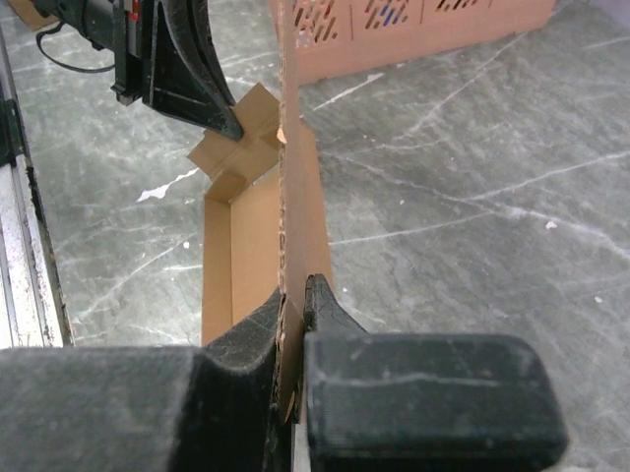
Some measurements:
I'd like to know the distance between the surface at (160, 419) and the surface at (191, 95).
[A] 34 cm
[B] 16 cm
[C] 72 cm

[A]

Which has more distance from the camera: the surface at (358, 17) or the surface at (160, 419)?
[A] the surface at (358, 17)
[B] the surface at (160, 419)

[A]

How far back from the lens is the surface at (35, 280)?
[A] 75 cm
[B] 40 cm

[B]

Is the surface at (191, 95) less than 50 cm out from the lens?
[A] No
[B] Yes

[B]

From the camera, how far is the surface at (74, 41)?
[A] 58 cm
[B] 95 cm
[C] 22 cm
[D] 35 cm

[A]

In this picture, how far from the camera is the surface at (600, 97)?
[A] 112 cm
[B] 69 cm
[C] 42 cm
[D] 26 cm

[C]

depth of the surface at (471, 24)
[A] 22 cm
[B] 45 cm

[B]

